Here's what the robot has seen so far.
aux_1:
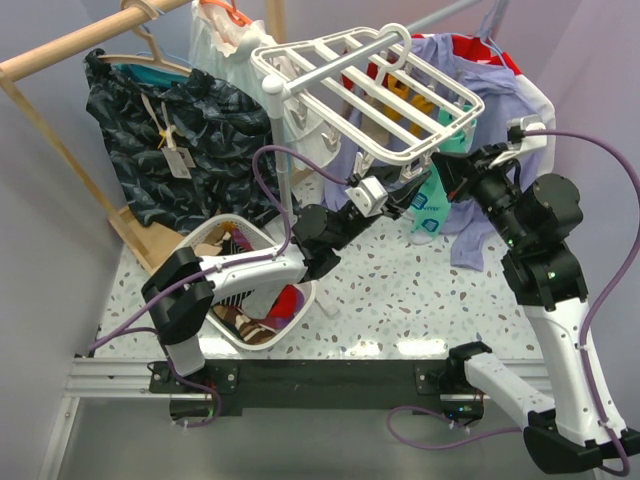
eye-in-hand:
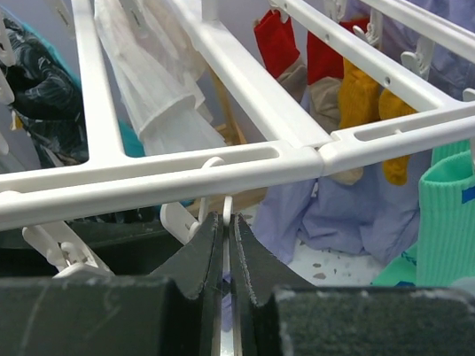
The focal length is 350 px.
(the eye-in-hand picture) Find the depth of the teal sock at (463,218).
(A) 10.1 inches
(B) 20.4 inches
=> (A)
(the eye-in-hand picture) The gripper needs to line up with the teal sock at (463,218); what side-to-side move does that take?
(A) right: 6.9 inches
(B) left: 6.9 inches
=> (A)
